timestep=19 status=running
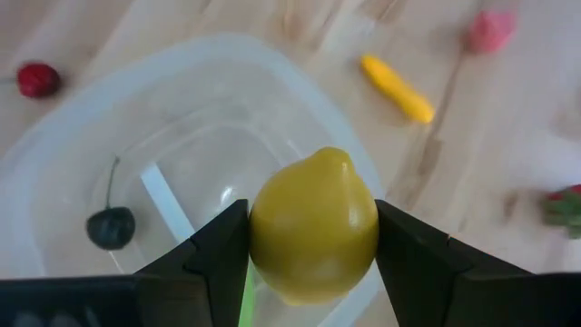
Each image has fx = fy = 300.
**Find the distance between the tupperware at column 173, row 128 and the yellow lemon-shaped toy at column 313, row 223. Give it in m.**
0.139

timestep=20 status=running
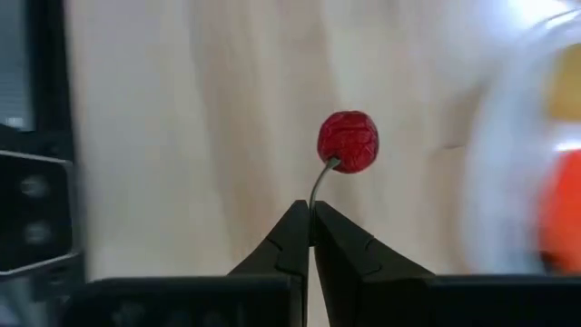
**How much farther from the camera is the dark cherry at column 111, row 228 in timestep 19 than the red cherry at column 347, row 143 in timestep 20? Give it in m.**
0.053

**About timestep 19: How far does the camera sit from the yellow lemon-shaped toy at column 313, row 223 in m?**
0.089

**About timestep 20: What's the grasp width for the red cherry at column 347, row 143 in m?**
0.024

